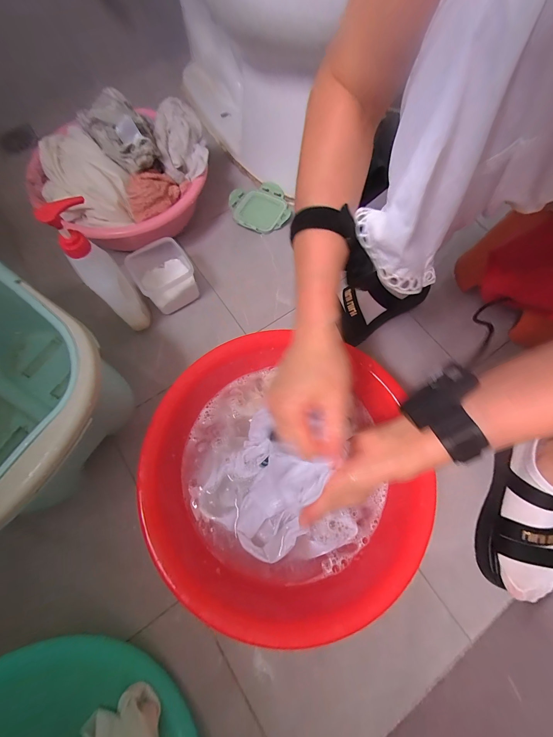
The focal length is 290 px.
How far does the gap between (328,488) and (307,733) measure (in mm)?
351

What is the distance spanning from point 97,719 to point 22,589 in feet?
0.626

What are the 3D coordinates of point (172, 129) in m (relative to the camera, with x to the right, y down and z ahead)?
(-0.193, -0.444, 0.546)

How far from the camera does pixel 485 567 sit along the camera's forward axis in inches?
17.46

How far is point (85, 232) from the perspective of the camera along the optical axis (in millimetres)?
518

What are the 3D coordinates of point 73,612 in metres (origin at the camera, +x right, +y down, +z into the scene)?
(-0.286, 0.344, 0.413)

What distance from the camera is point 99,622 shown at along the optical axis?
41.3 cm

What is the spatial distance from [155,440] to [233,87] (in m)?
0.832

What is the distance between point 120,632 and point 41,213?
56.1 centimetres

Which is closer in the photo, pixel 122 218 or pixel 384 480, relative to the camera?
pixel 384 480

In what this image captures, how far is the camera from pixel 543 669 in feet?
1.136

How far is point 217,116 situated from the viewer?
0.737m

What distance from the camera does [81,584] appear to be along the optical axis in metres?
0.432

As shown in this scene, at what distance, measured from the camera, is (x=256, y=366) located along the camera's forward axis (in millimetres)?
481

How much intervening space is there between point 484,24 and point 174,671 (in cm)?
68.9

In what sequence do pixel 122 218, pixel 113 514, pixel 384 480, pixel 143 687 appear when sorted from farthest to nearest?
pixel 122 218
pixel 113 514
pixel 143 687
pixel 384 480

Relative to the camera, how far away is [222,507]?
1.405 ft

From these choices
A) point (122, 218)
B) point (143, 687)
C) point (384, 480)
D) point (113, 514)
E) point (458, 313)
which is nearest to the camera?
point (384, 480)

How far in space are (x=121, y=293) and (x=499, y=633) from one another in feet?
2.450

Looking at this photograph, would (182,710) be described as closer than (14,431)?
Yes

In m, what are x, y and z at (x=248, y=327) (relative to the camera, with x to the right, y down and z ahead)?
(-0.056, -0.081, 0.584)

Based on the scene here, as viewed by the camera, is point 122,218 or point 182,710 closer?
point 182,710

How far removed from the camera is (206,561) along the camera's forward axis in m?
0.385
